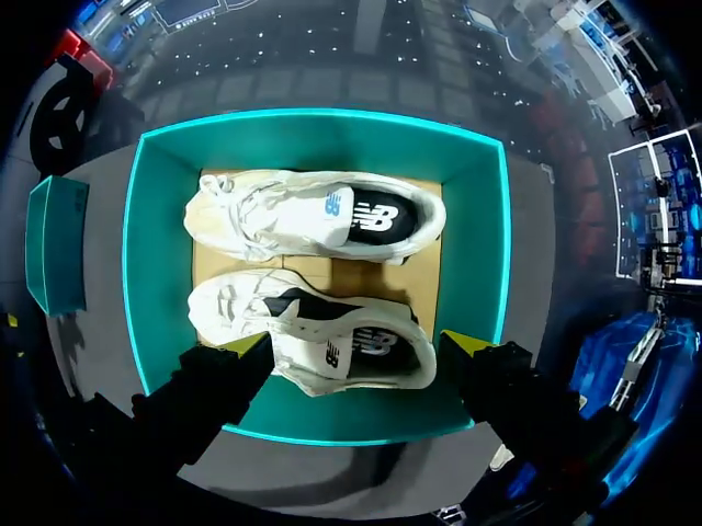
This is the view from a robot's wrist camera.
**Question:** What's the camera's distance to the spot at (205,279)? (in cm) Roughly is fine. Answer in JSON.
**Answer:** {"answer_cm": 28}

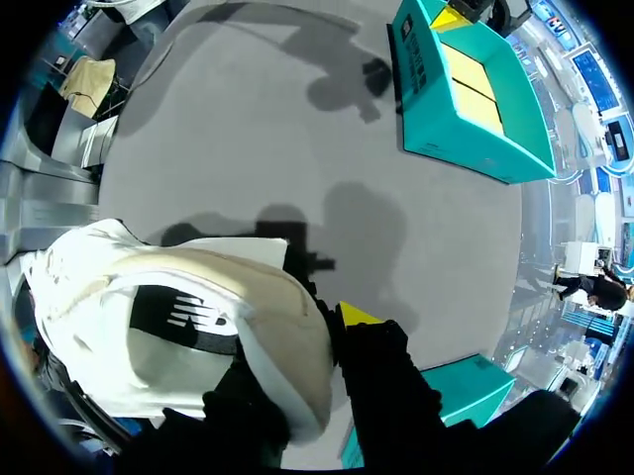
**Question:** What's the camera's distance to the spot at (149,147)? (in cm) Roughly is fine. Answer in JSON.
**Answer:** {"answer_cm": 27}

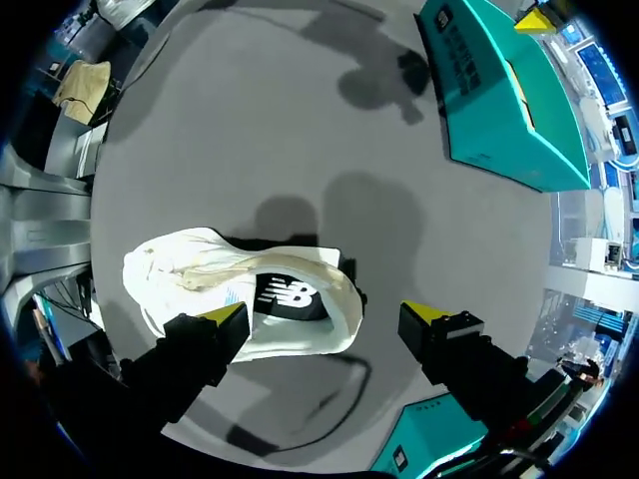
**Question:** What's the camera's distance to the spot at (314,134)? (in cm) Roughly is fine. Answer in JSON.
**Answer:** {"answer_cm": 24}

